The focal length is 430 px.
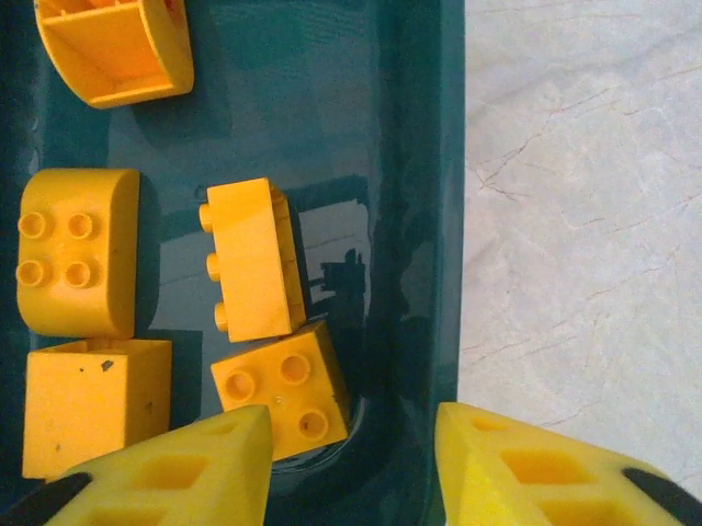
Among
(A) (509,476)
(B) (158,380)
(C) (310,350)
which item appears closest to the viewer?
(A) (509,476)

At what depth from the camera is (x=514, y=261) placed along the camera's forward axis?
0.528 ft

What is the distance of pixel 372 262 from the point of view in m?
0.150

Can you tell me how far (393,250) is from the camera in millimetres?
145

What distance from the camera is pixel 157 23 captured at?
4.95 inches

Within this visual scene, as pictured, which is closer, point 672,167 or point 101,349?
point 101,349

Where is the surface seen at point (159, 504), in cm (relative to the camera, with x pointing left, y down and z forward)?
(2.5, 3.2, 5.7)

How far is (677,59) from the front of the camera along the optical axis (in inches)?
6.37

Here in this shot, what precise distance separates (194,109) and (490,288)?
12.8 cm

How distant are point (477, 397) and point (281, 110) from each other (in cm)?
12.8

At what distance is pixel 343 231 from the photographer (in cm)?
15.2

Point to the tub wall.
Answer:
(423, 164)

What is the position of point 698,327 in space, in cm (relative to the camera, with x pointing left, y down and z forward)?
(-13.1, 2.3, 15.8)

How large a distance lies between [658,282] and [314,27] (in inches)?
6.27

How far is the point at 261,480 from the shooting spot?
83 mm

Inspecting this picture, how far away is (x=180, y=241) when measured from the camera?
154 mm

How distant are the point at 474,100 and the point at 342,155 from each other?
5.6cm

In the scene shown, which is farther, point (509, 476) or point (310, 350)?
point (310, 350)
